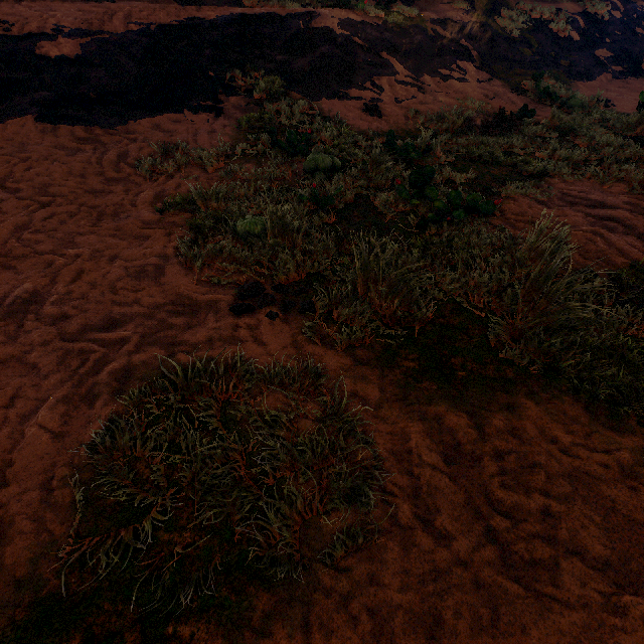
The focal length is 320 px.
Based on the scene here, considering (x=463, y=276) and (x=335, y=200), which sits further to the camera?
(x=335, y=200)

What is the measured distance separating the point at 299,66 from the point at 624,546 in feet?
26.4

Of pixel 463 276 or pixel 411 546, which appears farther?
pixel 463 276

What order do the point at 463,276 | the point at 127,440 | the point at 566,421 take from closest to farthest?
the point at 127,440
the point at 566,421
the point at 463,276

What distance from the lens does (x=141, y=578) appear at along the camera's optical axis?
4.00ft

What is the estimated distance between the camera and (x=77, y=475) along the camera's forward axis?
4.46ft

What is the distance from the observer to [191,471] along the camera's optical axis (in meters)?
1.49

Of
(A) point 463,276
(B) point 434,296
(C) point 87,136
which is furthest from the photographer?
(C) point 87,136

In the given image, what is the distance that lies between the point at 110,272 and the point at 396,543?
288 centimetres

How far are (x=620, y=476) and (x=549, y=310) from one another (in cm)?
100

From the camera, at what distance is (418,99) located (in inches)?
273

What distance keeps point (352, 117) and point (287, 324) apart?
17.8 feet

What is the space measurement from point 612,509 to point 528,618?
66 cm

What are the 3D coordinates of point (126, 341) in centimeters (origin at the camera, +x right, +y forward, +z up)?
(-130, 213, -13)

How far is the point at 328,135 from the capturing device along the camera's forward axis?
5.24 meters

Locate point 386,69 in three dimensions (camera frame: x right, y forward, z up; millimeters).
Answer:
(1431, 7102, 5559)

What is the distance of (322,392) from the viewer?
1.79 m

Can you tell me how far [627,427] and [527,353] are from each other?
57 cm

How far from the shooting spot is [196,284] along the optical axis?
2.64 metres

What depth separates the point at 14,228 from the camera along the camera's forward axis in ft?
10.8

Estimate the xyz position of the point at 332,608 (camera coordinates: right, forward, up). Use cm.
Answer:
(4, 115, -102)

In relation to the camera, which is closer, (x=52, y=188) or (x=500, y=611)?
(x=500, y=611)

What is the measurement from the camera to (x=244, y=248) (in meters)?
3.02
